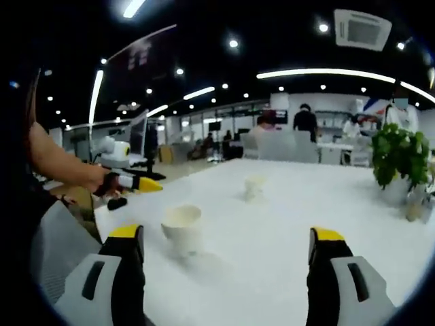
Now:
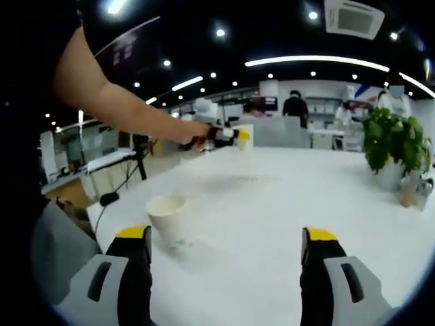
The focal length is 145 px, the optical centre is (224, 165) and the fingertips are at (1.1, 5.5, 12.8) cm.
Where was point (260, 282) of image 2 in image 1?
[267, 294]
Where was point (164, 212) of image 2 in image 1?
[178, 224]
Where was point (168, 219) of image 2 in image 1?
[182, 230]
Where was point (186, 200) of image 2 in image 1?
[201, 214]
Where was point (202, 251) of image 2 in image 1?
[212, 262]
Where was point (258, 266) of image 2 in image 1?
[266, 279]
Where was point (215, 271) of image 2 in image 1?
[224, 282]
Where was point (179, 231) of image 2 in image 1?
[192, 243]
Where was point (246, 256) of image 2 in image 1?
[254, 269]
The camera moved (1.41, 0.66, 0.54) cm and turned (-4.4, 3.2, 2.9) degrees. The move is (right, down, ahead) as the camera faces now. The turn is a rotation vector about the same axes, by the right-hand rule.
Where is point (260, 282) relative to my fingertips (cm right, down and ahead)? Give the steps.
Same point in image 1: (267, 294)
Lens distortion: too large to triangulate
Depth by eye ≈ 16.1 cm
Right of the camera ≈ 5.5 cm
Down from the camera ≈ 18.0 cm
Offset = (right, down, depth) - fingertips = (5.5, 18.0, 16.1) - (1.1, 5.5, 12.8) = (4.4, 12.5, 3.3) cm
Between the fingers? no
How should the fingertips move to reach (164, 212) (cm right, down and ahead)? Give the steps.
Same point in image 1: (178, 224)
Lens distortion: small
Without the rotation = (178, 224) rotated by (4.4, -3.2, -2.9) degrees = (173, 215)
Disparity in x = 173 - 164 = 9 px, too small to triangulate
Depth by eye ≈ 22.6 cm
Right of the camera ≈ -10.5 cm
Down from the camera ≈ 8.2 cm
Offset = (right, down, depth) - fingertips = (-10.5, 8.2, 22.6) - (1.1, 5.5, 12.8) = (-11.6, 2.7, 9.8) cm
Between the fingers? no
